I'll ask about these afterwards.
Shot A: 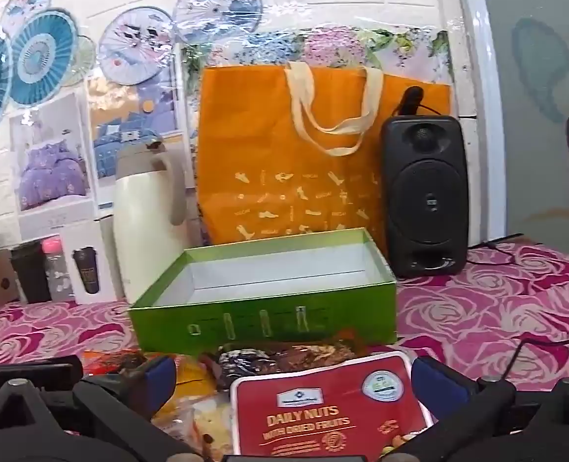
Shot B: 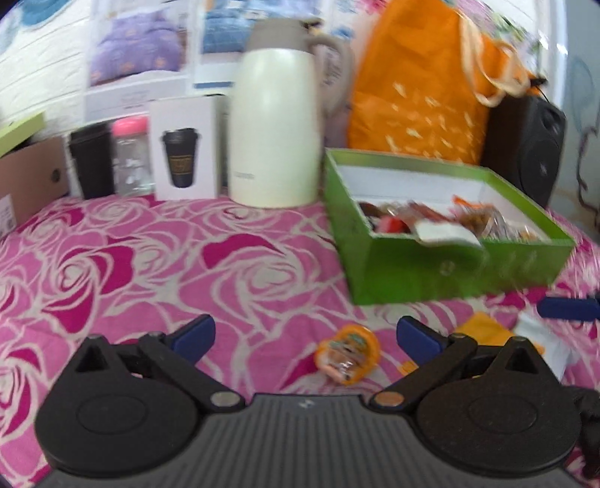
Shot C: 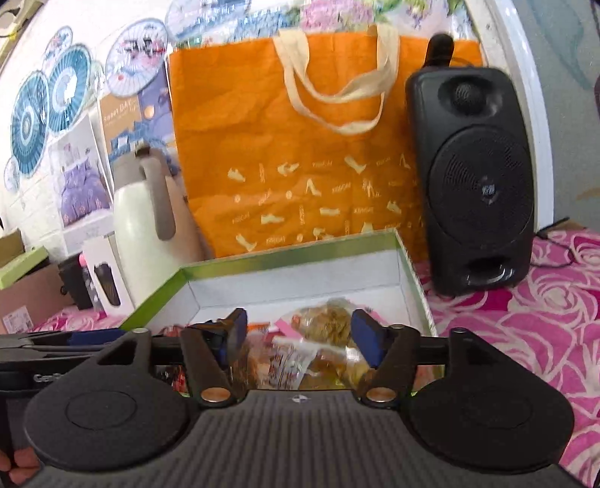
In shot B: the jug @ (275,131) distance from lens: 0.312 m
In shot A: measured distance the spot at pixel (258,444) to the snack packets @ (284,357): 0.094 m
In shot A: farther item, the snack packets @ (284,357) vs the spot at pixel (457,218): The spot at pixel (457,218)
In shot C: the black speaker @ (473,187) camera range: 0.215 m
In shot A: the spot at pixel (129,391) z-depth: 0.084 m
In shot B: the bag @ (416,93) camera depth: 0.342 m
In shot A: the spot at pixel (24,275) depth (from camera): 0.610 m
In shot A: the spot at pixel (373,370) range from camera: 0.246 m
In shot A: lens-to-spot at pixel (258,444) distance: 0.203 m
